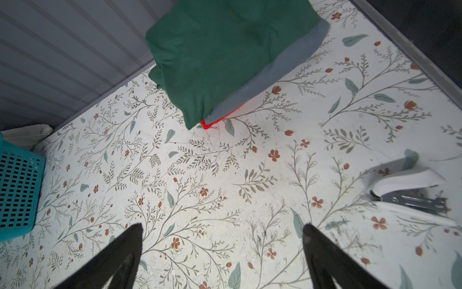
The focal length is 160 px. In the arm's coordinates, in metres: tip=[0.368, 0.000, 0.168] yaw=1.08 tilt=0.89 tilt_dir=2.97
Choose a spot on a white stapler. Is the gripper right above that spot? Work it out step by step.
White stapler: pixel (403, 182)
Spot straight below the gripper: (261, 217)
Offset right in the image ~ 0.153 m
Offset up in the image ~ 0.034 m
Image right, in the arm's axes = (cos(yaw), sin(yaw)) = (cos(1.08), sin(1.08)) = (0.471, 0.882)
Image up, in the arm's axes = (-sin(yaw), cos(yaw)) = (-0.882, 0.471)
Move = offset right * image right + offset up * image up = 0.153 * (0.471, 0.882) + 0.034 * (-0.882, 0.471) = (0.042, 0.151) m
Target = tip + move = (0.368, 0.000) + (0.042, 0.151) = (0.410, 0.151) m
Length of the move = sqrt(0.042**2 + 0.151**2) = 0.157 m
Lined up (within 0.02 m)? 0.157 >= 0.02, so no
